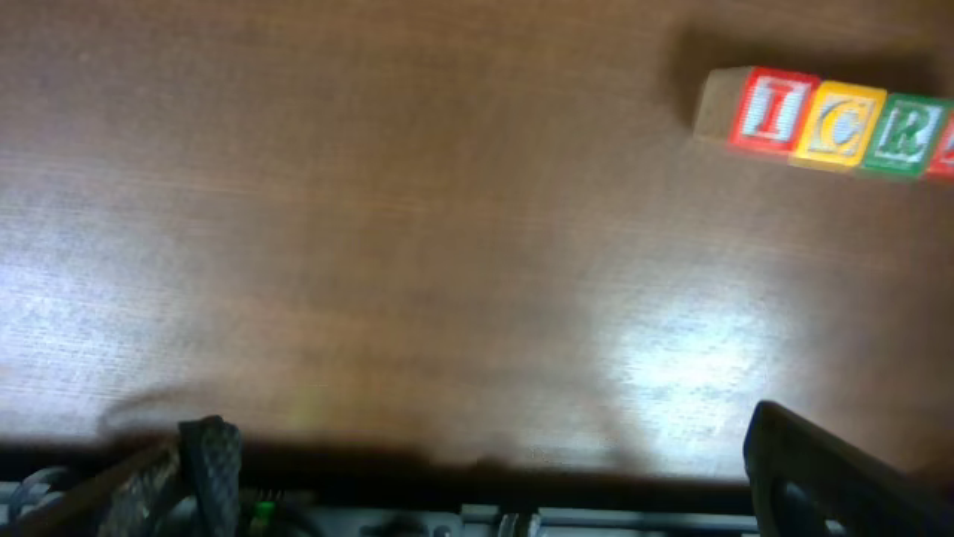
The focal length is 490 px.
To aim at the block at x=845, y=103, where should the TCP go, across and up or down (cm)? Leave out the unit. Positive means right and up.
14.8, 4.8
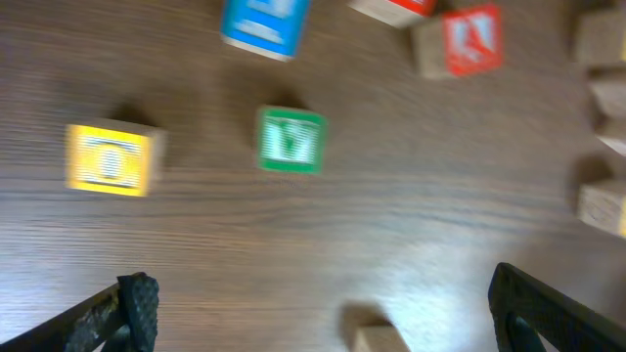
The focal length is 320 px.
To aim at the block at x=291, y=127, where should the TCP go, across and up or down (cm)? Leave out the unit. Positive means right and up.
-1.0, 2.5
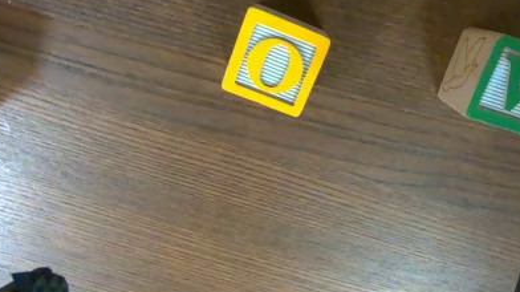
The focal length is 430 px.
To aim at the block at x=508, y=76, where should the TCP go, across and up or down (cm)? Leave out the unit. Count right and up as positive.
8.0, 2.6
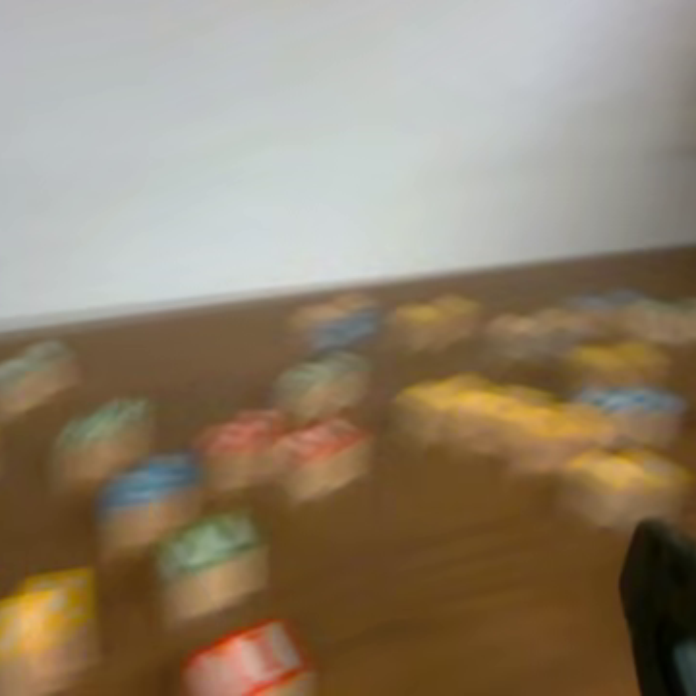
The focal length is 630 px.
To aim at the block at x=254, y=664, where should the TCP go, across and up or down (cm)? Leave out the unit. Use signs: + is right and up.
-0.8, -18.6
